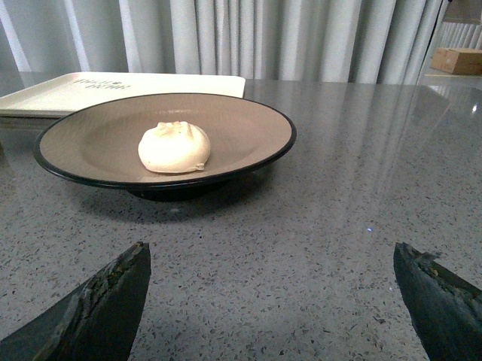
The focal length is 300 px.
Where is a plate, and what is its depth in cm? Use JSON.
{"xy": [87, 148], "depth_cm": 26.0}
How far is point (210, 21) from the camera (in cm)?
63.1
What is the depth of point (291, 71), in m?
0.691
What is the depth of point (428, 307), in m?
0.083
